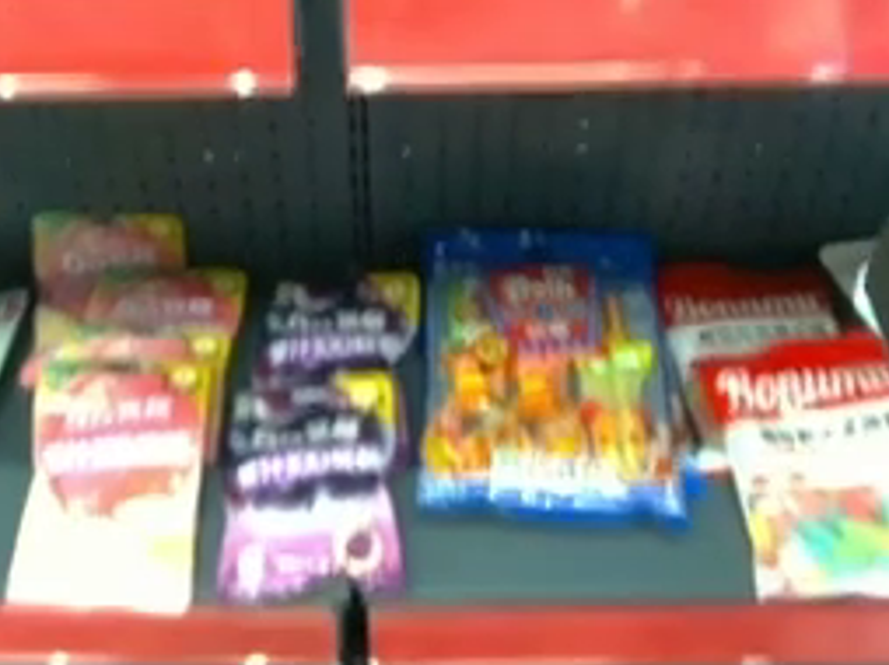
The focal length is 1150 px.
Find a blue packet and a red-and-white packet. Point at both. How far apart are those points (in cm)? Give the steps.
Blue packet: at (547, 439), depth ≈ 69.9 cm
Red-and-white packet: at (852, 523), depth ≈ 67.0 cm
Offset across the image ≈ 17.8 cm
Depth offset = 69.9 - 67.0 = 2.9 cm
Total distance = √(offset across the image² + depth offset²) = √(17.8² + 2.9²) = 18.0 cm
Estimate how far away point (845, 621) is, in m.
0.654
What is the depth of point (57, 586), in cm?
66.7
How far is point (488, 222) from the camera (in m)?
0.838
